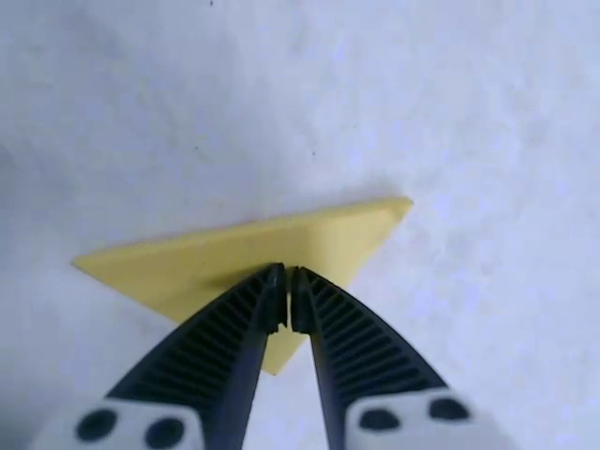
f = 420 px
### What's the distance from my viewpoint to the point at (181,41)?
about 111 mm

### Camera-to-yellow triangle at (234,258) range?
about 126 mm

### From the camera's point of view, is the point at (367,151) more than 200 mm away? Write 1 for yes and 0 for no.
0

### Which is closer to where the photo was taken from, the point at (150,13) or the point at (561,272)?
the point at (150,13)

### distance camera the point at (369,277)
about 134 mm

